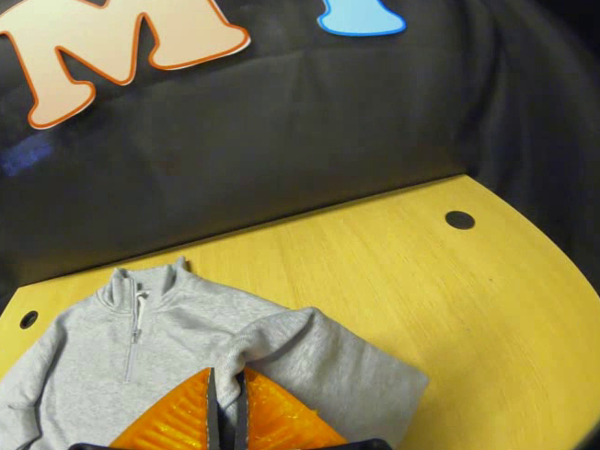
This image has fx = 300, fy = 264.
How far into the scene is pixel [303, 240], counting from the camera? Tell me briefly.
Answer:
Depth: 20.1 in.
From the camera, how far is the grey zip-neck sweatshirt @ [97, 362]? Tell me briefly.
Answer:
I'd say 11.7 in.
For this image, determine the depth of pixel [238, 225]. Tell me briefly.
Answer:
Somewhere near 21.3 in.
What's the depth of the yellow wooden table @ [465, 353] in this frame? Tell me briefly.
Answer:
About 11.1 in from the camera.
